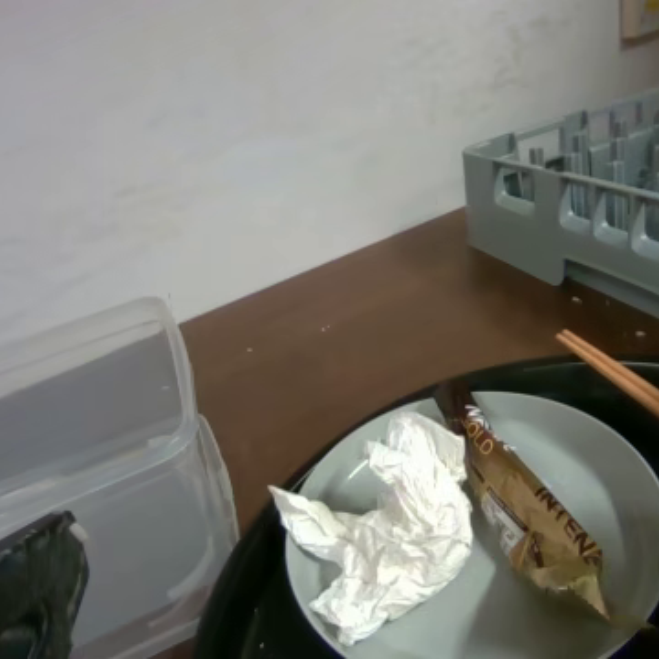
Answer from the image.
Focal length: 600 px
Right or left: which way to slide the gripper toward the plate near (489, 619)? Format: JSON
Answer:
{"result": "right"}
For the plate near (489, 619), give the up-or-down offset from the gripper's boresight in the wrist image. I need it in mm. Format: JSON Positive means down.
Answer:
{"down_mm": 160}
